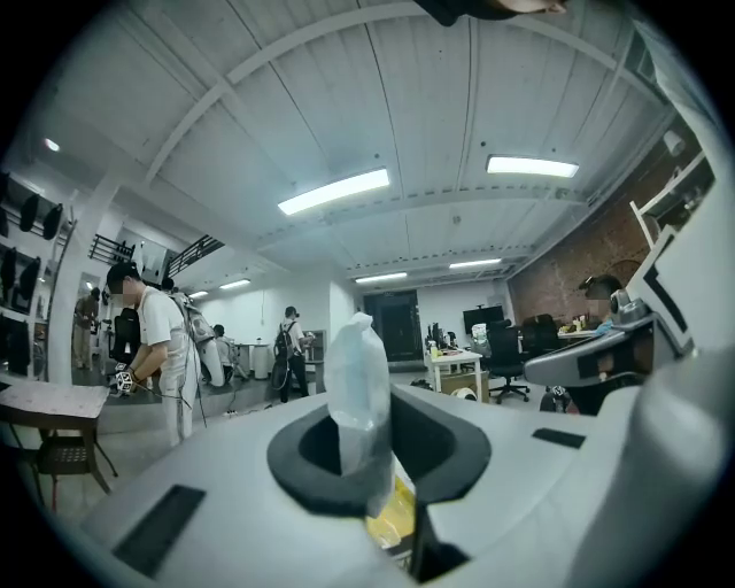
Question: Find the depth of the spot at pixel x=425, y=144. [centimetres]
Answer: 136.2 cm.

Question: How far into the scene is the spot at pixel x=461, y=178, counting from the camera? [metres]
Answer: 1.764 m.

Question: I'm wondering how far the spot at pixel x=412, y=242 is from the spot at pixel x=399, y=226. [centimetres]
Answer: 63.0 cm.

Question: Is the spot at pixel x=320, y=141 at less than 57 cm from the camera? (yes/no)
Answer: No.

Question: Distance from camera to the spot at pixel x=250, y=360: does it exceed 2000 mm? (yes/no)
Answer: Yes.

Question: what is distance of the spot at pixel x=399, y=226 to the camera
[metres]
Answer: 2.745 m.

